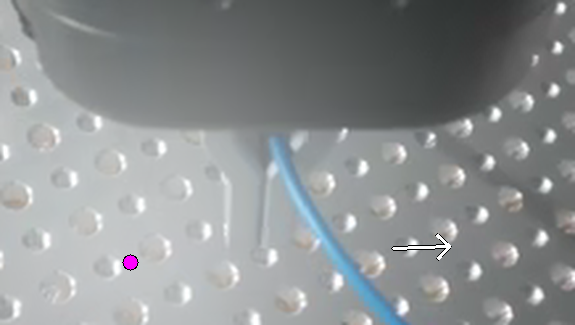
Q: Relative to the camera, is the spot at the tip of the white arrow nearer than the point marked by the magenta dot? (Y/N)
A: N
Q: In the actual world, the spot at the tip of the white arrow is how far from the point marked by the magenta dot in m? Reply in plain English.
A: Somewhere around 0.097 m.
